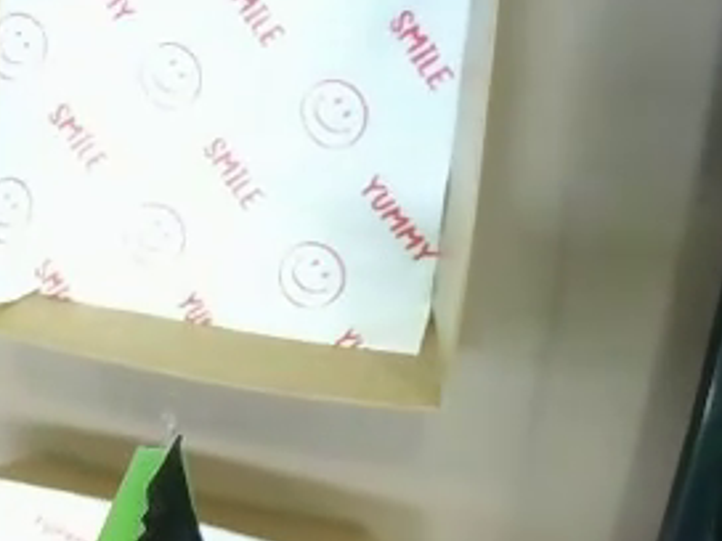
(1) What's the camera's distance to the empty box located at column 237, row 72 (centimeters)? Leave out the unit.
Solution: 24
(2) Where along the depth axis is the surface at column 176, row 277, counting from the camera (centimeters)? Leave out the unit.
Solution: 27
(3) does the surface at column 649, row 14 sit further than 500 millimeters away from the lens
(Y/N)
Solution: N
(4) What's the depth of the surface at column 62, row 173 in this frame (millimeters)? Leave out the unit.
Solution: 264
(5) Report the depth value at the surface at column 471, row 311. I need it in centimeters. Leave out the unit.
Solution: 25
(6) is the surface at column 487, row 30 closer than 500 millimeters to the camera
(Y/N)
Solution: Y
